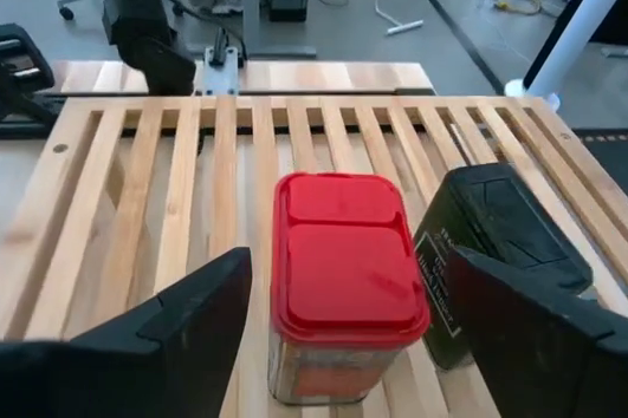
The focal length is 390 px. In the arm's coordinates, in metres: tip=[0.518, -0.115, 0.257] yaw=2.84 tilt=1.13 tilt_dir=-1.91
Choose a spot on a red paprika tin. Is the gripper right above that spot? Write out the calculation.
Red paprika tin: at (345, 283)
Where the gripper would land: (349, 282)
Error right in the image ≈ -0.001 m
Error up in the image ≈ 0.000 m
Image right, in the arm's axes = (cos(yaw), sin(yaw)) = (cos(2.84), sin(2.84)) = (-0.955, 0.297)
Image up, in the arm's axes = (-sin(yaw), cos(yaw)) = (-0.297, -0.955)
Move = error right × image right + error up × image up = -0.001 × (-0.955, 0.297) + 0.000 × (-0.297, -0.955) = (0.001, 0.000) m
New position = tip + move = (0.518, -0.115) + (0.001, 0.000) = (0.519, -0.115) m
Distance to move = √(0.001² + 0.000²) = 0.001 m
Lined up (within 0.02 m)? 0.001 < 0.02, so yes
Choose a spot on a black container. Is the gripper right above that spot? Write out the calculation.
Black container: at (519, 220)
Where the gripper would land: (349, 282)
Error right in the image ≈ 0.061 m
Error up in the image ≈ 0.026 m
Image right, in the arm's axes = (cos(yaw), sin(yaw)) = (cos(2.84), sin(2.84)) = (-0.955, 0.297)
Image up, in the arm's axes = (-sin(yaw), cos(yaw)) = (-0.297, -0.955)
Move = error right × image right + error up × image up = 0.061 × (-0.955, 0.297) + 0.026 × (-0.297, -0.955) = (-0.066, -0.007) m
New position = tip + move = (0.518, -0.115) + (-0.066, -0.007) = (0.452, -0.122) m
Distance to move = √((-0.066)² + (-0.007)²) = 0.066 m
Lined up (within 0.02 m)? 0.066 ≥ 0.02, so no
